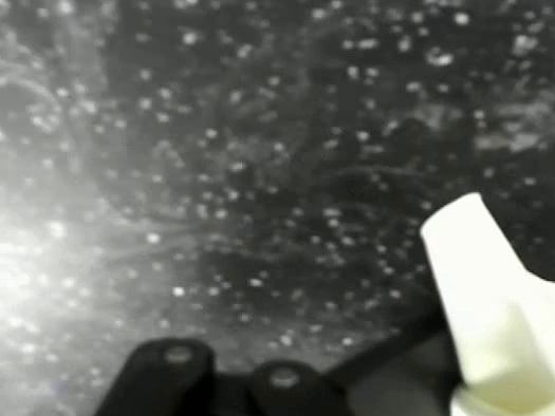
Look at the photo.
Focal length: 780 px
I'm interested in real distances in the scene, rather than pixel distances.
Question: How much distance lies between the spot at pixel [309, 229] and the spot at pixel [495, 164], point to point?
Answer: 3.6cm.

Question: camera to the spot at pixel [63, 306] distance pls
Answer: 15.6cm.

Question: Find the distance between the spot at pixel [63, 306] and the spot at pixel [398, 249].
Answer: 6.7cm.

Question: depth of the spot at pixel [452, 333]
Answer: 14.4cm.

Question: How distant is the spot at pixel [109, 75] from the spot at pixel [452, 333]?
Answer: 7.8cm.

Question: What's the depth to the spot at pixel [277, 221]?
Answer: 14.5cm.

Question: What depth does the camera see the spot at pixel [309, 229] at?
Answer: 14.5cm.

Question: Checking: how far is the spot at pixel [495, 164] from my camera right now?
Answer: 13.7cm.

